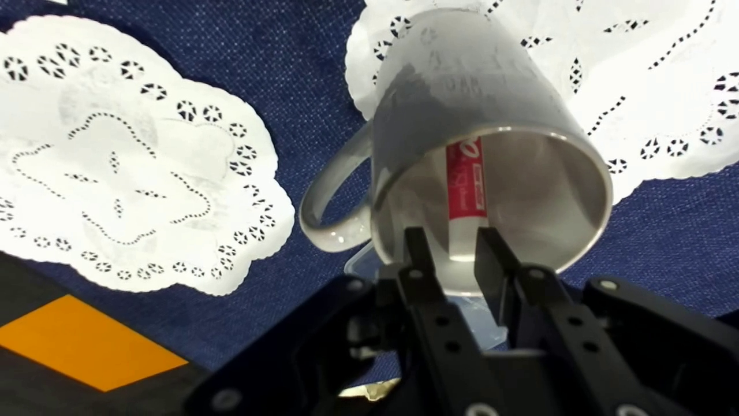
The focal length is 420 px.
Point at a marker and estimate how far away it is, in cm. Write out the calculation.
Position in the image: (465, 178)
Endpoints: (447, 199), (485, 198)
Size in the image = sqrt((485 - 447)**2 + (199 - 198)**2) = 38 px
True size ~ 1.5 cm
Distance from the camera = focal length * true size / size in the image = 420 * 1.5 / 38 = 16.6 cm
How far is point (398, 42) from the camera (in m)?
0.219
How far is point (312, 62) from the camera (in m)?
0.234
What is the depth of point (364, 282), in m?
0.123
